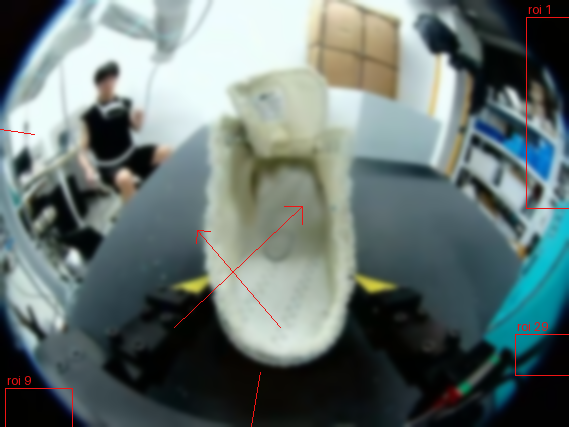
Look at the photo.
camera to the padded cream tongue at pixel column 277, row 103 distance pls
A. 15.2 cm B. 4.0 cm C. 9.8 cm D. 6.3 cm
A
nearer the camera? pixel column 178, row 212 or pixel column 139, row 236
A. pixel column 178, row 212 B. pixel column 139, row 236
B
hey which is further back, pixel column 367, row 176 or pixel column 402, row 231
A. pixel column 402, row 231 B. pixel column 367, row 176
B
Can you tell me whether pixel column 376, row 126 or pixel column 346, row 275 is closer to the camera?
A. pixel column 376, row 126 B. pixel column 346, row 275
B
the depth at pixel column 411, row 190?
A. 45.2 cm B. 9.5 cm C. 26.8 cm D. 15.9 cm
C
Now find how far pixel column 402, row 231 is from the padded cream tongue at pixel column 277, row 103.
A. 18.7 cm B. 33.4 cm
A
